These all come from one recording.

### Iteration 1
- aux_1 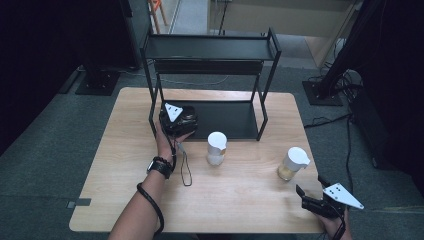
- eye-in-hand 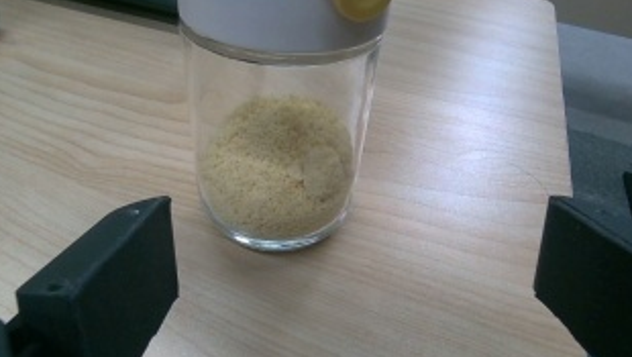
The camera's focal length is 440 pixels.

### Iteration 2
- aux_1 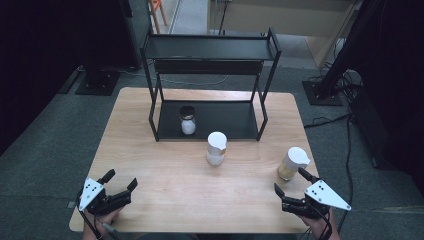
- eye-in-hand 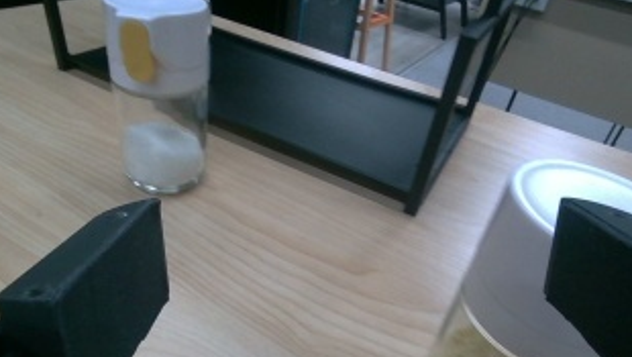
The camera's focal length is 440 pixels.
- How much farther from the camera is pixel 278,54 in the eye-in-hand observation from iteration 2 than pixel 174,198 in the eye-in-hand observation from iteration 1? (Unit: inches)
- 14.4 in.
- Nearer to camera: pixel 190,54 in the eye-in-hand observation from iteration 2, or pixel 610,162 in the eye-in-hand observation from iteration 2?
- Pixel 190,54 in the eye-in-hand observation from iteration 2.
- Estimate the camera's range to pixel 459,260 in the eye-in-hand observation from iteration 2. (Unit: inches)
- Approx. 11.9 in.
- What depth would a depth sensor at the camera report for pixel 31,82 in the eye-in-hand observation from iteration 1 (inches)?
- Approx. 9.7 in.
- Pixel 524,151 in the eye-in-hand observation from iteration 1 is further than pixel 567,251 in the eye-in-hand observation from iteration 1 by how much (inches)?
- Approx. 5.8 in.
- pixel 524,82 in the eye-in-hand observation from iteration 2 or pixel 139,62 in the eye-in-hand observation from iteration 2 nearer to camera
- Pixel 139,62 in the eye-in-hand observation from iteration 2.
